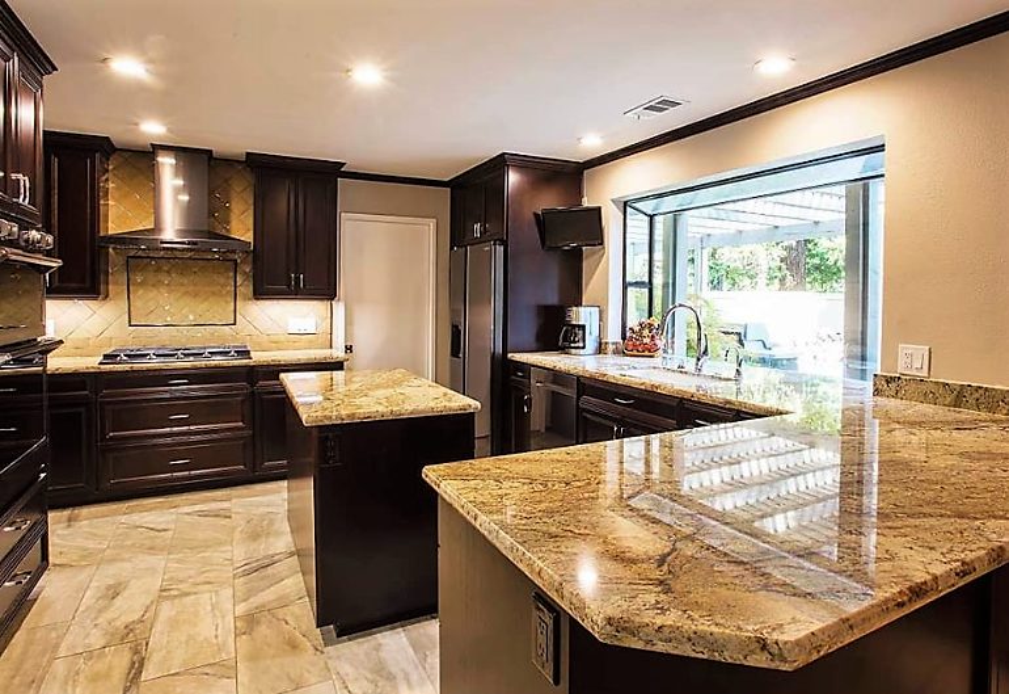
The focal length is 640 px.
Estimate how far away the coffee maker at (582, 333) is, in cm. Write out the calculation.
Opposite edges: (581, 305), (581, 354)
Physical span ≈ 35.8 cm
Apparent span = 354 - 305 = 49 px
Distance = focal length * physical span / apparent span = 640 * 35.8 / 49 = 467.6 cm
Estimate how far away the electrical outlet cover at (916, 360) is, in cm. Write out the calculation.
Opposite edges: (897, 360), (931, 360)
Physical span ≈ 14.2 cm
Apparent span = 931 - 897 = 34 px
Distance = focal length * physical span / apparent span = 640 * 14.2 / 34 = 267.3 cm
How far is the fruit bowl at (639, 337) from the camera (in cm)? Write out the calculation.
Opposite edges: (643, 319), (643, 356)
Physical span ≈ 26.6 cm
Apparent span = 356 - 319 = 37 px
Distance = focal length * physical span / apparent span = 640 * 26.6 / 37 = 460.1 cm
